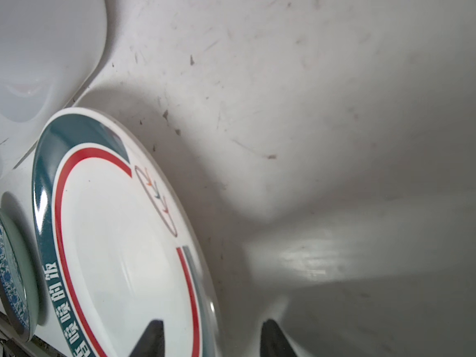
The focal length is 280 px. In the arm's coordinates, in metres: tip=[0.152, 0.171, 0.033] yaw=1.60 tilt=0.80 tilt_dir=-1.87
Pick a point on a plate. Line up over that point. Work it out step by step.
Plate: pixel (121, 257)
Where the gripper would land: (217, 326)
Gap right in the picture: about -0.077 m
Gap up in the picture: about -0.007 m, ignoring height (the point only appears above the landing spot because of the viewpoint)
Picture right, in the arm's axes = (cos(yaw), sin(yaw)) = (cos(1.60), sin(1.60)) = (-0.029, 1.000)
Picture up, in the arm's axes = (-sin(yaw), cos(yaw)) = (-1.000, -0.029)
Move = gap right * picture right + gap up * picture up = -0.077 * (-0.029, 1.000) + (-0.007) * (-1.000, -0.029) = (0.009, -0.077) m
Target = tip + move = (0.152, 0.171) + (0.009, -0.077) = (0.161, 0.094) m
Distance to move = sqrt(0.009^2 + (-0.077)^2) = 0.078 m
Already lined up (within 0.02 m)? 0.078 >= 0.02, so no
